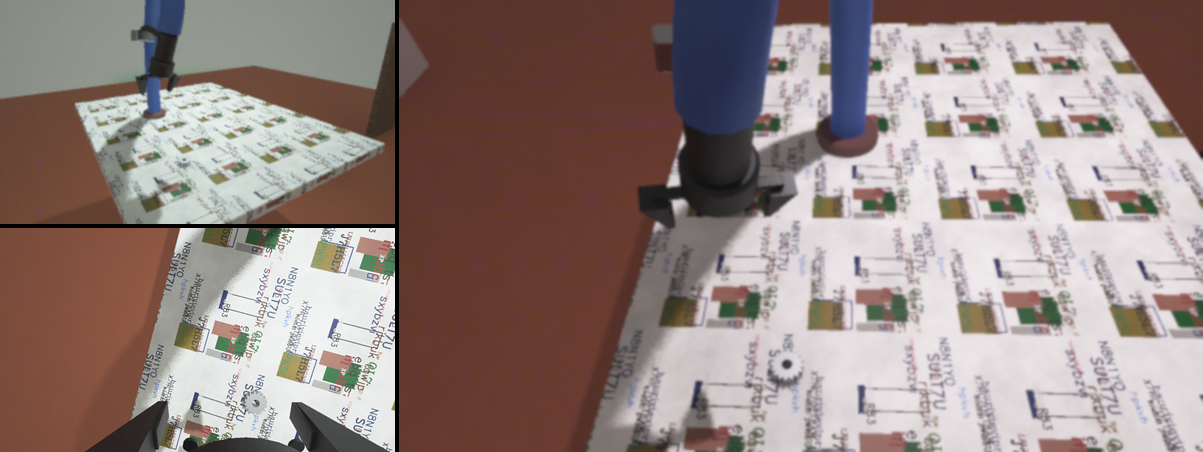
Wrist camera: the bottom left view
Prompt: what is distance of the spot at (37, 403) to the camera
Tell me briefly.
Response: The camera sees the spot at (37, 403) at a depth of 51.5 inches.

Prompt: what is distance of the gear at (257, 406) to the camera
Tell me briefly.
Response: The camera sees the gear at (257, 406) at a depth of 11.0 inches.

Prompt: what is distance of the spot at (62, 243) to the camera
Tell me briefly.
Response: The camera sees the spot at (62, 243) at a depth of 50.4 inches.

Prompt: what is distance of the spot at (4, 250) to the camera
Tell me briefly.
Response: The camera sees the spot at (4, 250) at a depth of 53.4 inches.

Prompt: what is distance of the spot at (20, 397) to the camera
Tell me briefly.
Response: The camera sees the spot at (20, 397) at a depth of 52.4 inches.

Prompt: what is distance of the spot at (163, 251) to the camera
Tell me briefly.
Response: The camera sees the spot at (163, 251) at a depth of 45.8 inches.

